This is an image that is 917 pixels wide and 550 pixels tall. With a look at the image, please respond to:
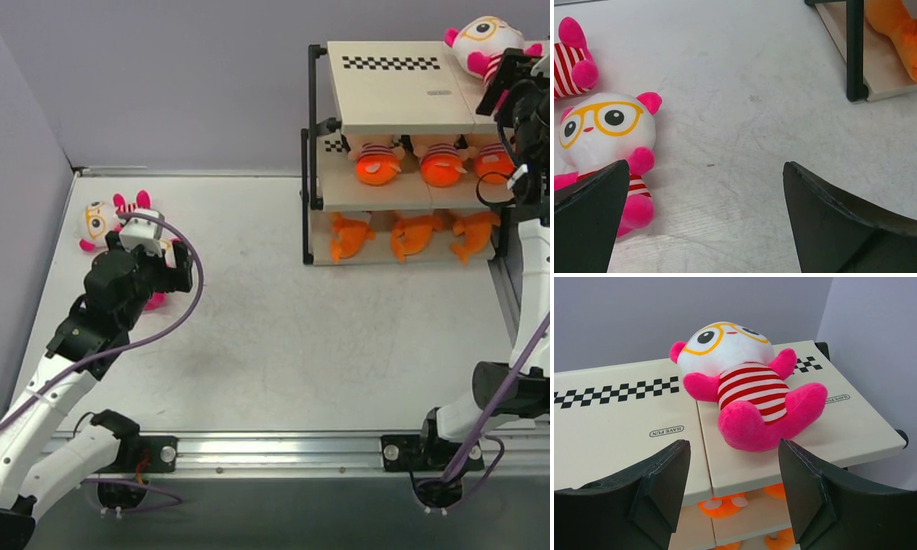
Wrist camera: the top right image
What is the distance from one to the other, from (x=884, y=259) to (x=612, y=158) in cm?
32.1

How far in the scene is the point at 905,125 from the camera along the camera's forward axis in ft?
1.549

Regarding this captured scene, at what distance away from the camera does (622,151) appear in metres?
0.338

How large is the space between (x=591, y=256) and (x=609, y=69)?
42.5cm

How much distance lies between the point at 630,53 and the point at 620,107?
17.7 centimetres

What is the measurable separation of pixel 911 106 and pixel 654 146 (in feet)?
1.349

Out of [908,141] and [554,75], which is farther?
[908,141]

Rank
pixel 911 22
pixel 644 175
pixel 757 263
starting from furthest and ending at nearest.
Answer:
pixel 911 22 → pixel 644 175 → pixel 757 263

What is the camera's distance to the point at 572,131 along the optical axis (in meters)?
0.337

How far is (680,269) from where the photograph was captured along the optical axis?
35.8 centimetres

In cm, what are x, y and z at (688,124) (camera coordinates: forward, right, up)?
(44.0, -7.1, 1.9)

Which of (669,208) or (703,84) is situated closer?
(669,208)

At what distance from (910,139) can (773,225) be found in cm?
25.3

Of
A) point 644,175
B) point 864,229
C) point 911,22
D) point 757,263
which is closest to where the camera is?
point 864,229

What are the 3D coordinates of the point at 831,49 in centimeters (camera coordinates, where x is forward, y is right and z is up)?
(52.3, 16.9, 15.3)

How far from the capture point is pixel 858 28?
429 millimetres

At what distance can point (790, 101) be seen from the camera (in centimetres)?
47.3

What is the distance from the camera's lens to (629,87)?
45.7cm

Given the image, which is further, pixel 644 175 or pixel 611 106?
pixel 644 175

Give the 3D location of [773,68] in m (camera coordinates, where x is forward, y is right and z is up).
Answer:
(0.496, 0.063, 0.113)

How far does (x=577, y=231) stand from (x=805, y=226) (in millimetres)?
81

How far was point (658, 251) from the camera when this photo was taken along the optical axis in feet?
1.195

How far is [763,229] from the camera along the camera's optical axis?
0.388 metres
